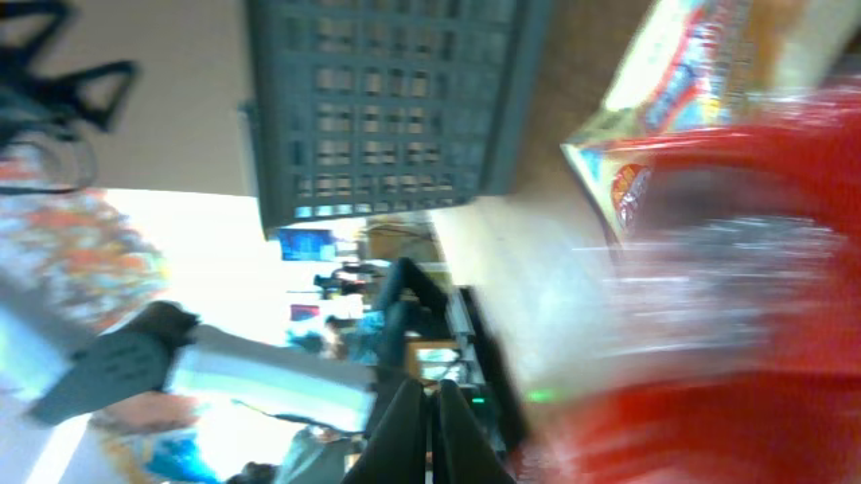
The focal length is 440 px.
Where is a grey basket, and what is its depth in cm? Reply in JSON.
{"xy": [393, 78], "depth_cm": 41.3}
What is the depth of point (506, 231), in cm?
51.7
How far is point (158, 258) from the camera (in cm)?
290.3
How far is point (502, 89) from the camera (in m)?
0.45
